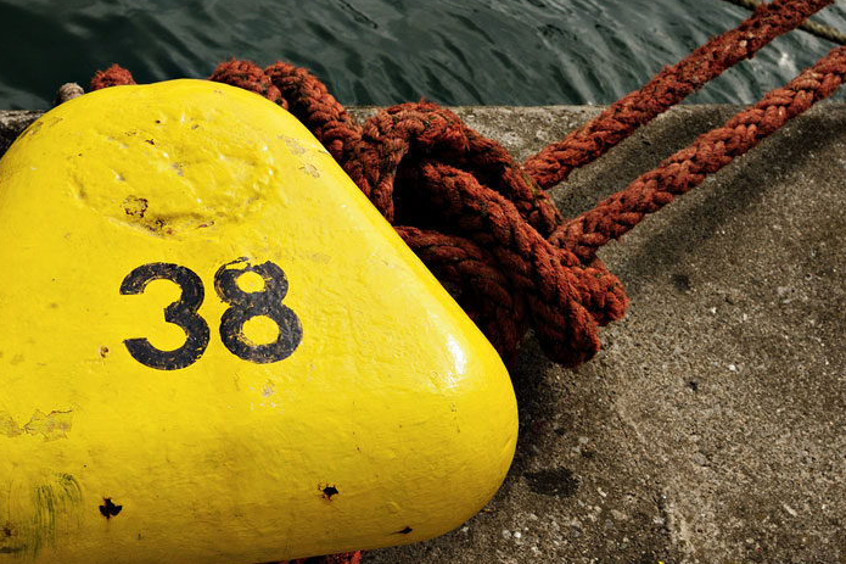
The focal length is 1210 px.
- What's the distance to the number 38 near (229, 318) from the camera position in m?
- 0.904 metres
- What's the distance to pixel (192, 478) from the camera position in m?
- 0.866 metres
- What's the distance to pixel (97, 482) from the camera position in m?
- 0.850 metres
